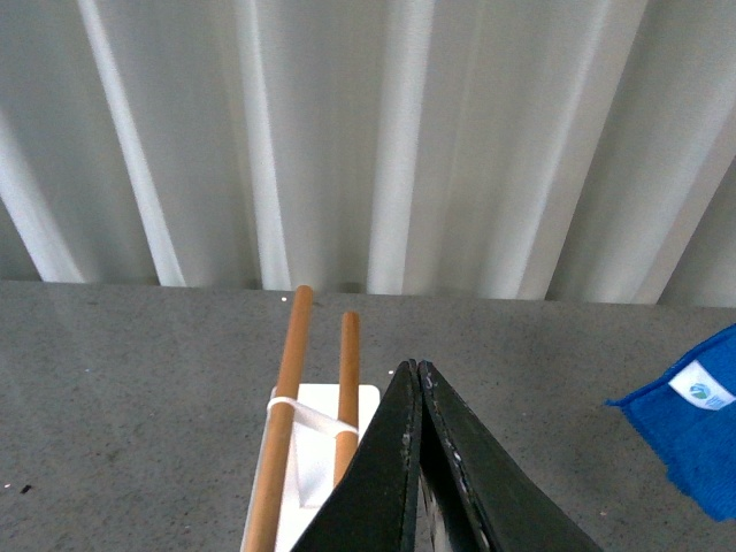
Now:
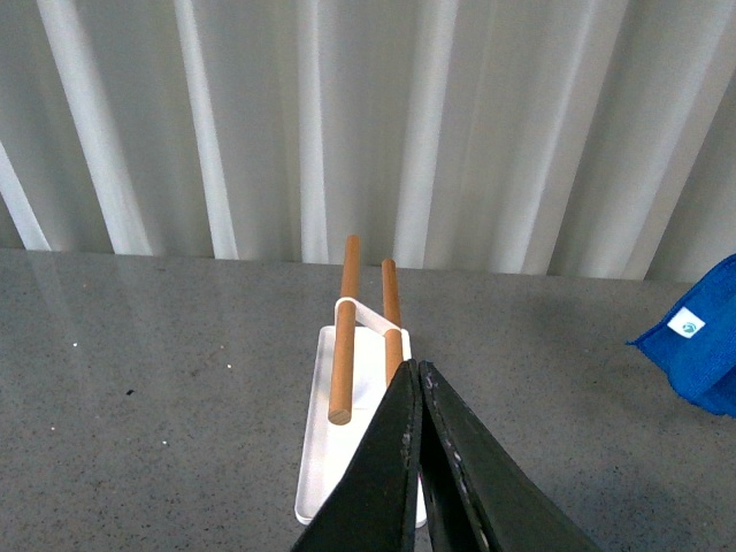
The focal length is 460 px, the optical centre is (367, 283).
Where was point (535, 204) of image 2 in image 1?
[534, 222]
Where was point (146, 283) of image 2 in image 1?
[72, 322]
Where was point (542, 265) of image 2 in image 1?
[541, 287]
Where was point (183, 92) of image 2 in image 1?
[100, 91]
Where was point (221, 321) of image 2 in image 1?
[155, 375]
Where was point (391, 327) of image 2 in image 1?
[344, 428]
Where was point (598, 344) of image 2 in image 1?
[607, 398]
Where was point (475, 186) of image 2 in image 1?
[463, 201]
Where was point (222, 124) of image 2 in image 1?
[148, 133]
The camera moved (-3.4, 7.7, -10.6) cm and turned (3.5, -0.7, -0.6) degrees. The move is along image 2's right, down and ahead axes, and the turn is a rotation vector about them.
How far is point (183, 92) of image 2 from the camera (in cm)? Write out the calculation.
Match in image 1: (100, 91)
Lens distortion: small
Without the rotation = (100, 91) rotated by (-3.5, 0.7, 0.6) degrees = (115, 122)
Parallax in x = 115 - 183 = -68 px
Pixels from centre = 115 - 367 = -252 px
Depth = (focal length × move right - pixels from centre × move ahead) / parallax = (460 × (-3.4) - (-252) × (-10.6)) / (-68) = (-1564 - 2671.2) / (-68) = -4235.2 / (-68) = 62.3 cm
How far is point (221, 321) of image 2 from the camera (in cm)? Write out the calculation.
Match in image 1: (155, 375)
Lens distortion: small
Without the rotation = (155, 375) rotated by (-3.5, 0.7, 0.6) degrees = (158, 402)
Parallax in y = 402 - 321 = 81 px
Pixels from centre = 402 - 283 = 119 px
Depth = (focal length × move down - pixels from centre × move ahead) / parallax = (460 × 7.7 - 119 × (-10.6)) / 81 = (3542 - (-1261.4)) / 81 = 4803.4 / 81 = 59.3 cm
